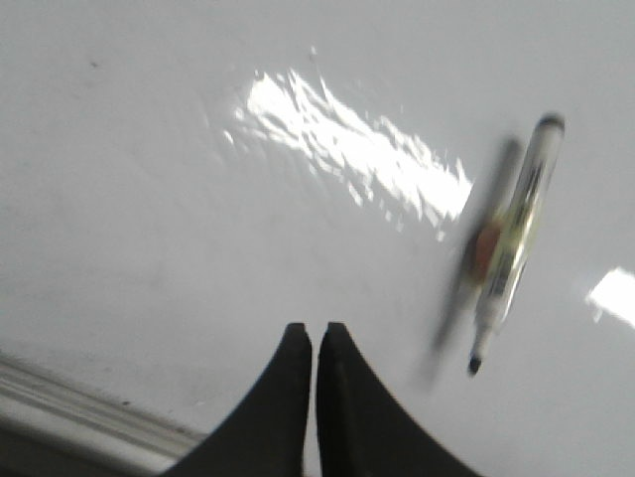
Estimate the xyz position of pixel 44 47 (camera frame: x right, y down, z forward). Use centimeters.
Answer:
(-10.8, -6.7, 19.5)

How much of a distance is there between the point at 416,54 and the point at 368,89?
0.038m

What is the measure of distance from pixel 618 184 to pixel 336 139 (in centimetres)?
19.8

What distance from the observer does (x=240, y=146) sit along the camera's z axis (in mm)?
220

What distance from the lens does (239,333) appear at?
0.209 metres

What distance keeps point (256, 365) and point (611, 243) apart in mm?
234

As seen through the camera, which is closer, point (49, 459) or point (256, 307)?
point (49, 459)

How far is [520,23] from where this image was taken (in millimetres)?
297

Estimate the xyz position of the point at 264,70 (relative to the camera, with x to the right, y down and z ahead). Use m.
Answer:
(-0.025, -0.069, 0.229)

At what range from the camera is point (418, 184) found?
0.255m

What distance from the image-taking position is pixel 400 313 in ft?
0.789

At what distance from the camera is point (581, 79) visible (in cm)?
31.3

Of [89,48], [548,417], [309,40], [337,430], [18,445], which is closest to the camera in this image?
[337,430]

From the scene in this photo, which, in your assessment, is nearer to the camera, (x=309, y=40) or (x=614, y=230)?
(x=309, y=40)

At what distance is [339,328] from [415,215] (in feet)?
0.490

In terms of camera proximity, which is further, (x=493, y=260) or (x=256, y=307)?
(x=493, y=260)

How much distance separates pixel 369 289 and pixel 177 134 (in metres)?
0.113

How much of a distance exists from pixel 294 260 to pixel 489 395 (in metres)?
0.126

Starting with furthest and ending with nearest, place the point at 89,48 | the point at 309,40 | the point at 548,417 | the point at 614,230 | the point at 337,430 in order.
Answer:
the point at 614,230
the point at 548,417
the point at 309,40
the point at 89,48
the point at 337,430

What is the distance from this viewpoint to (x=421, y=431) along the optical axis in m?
0.073

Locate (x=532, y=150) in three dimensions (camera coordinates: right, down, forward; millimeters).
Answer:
(113, -36, 259)

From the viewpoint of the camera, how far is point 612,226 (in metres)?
0.309

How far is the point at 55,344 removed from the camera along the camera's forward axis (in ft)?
0.598
